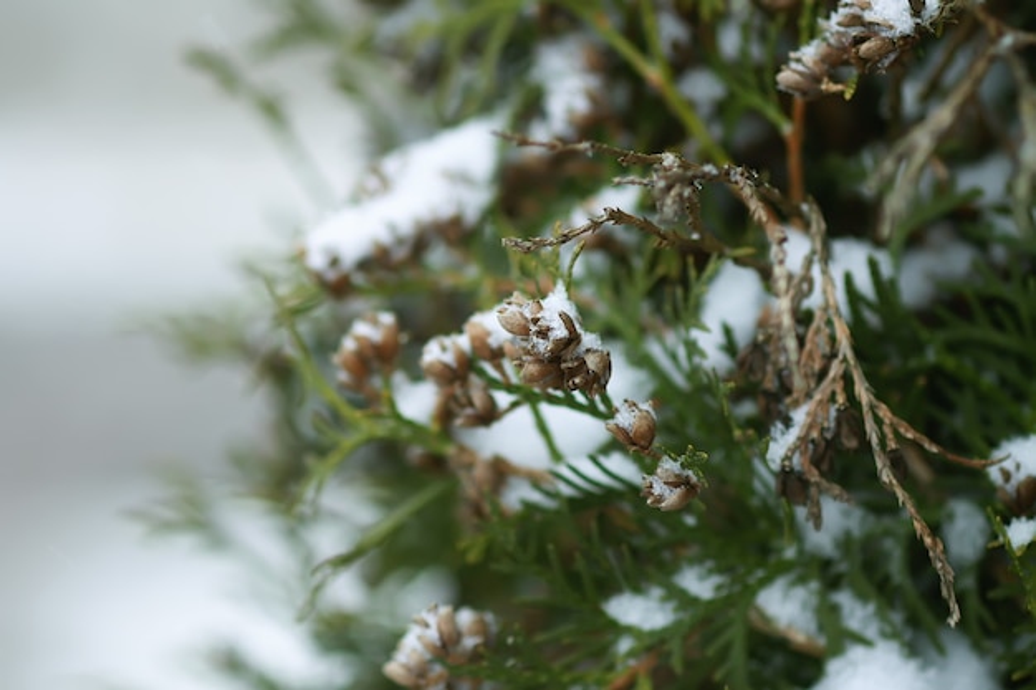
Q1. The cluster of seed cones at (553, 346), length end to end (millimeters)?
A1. About 25 mm

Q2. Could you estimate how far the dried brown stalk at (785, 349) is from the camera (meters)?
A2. About 0.348 m

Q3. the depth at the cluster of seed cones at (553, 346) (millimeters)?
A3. About 313 mm

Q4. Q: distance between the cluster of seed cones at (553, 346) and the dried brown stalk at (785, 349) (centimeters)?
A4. About 5.9 cm

